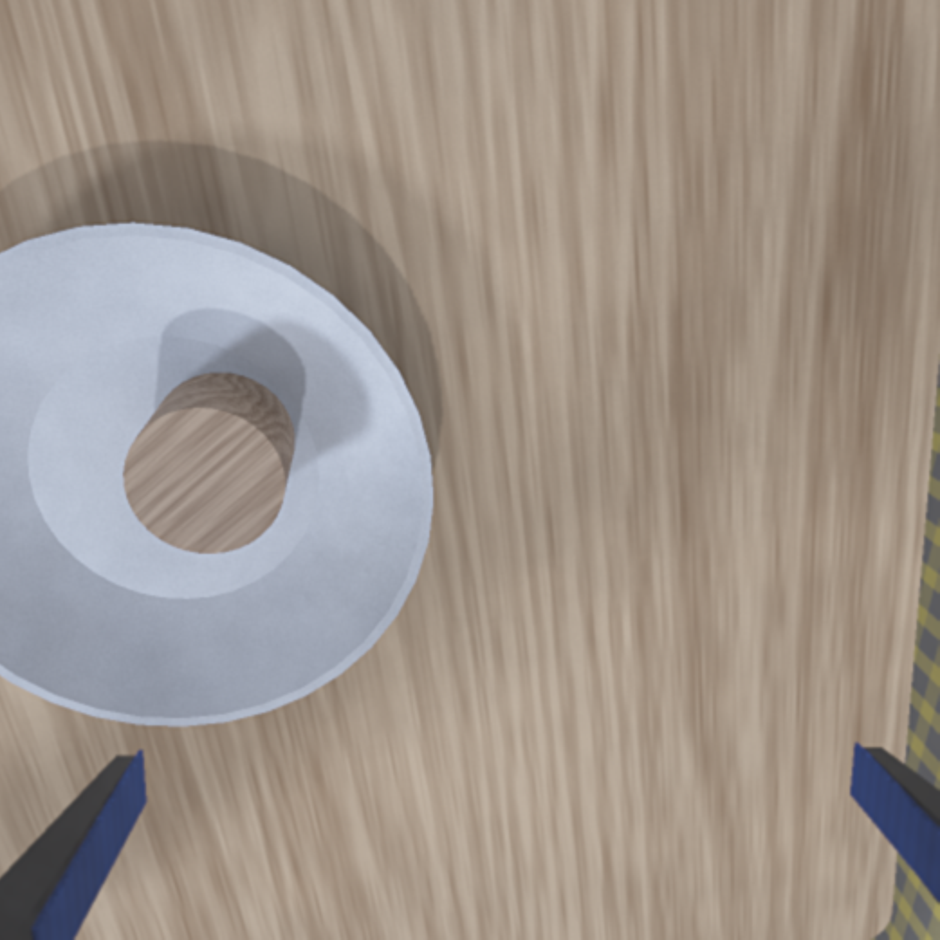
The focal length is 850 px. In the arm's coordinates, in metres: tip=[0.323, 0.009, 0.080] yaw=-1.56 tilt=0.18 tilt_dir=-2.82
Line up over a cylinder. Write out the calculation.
Cylinder: pixel (211, 464)
Spot straight below the gripper: (426, 403)
Gap right in the picture ≈ -0.058 m
Gap up in the picture ≈ -0.003 m
Picture right, in the arm's axes = (cos(yaw), sin(yaw)) = (cos(-1.56), sin(-1.56)) = (0.011, -1.000)
Picture up, in the arm's axes = (-sin(yaw), cos(yaw)) = (1.000, 0.011)
Move = gap right × picture right + gap up × picture up = -0.058 × (0.011, -1.000) + (-0.003) × (1.000, 0.011) = (-0.004, 0.058) m
Target = tip + move = (0.323, 0.009) + (-0.004, 0.058) = (0.319, 0.067) m
Length of the move = √((-0.004)² + 0.058²) = 0.058 m
Lined up before moving (within 0.02 m)? 0.058 ≥ 0.02, so no
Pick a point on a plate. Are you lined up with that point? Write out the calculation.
Plate: pixel (64, 524)
Spot straight below the gripper: (426, 403)
Gap right in the picture ≈ -0.110 m
Gap up in the picture ≈ -0.035 m
Picture right, in the arm's axes = (cos(yaw), sin(yaw)) = (cos(-1.56), sin(-1.56)) = (0.011, -1.000)
Picture up, in the arm's axes = (-sin(yaw), cos(yaw)) = (1.000, 0.011)
Move = gap right × picture right + gap up × picture up = -0.110 × (0.011, -1.000) + (-0.035) × (1.000, 0.011) = (-0.036, 0.110) m
Target = tip + move = (0.323, 0.009) + (-0.036, 0.110) = (0.287, 0.119) m
Length of the move = √((-0.036)² + 0.110²) = 0.116 m
Lined up (within 0.02 m)? 0.116 ≥ 0.02, so no
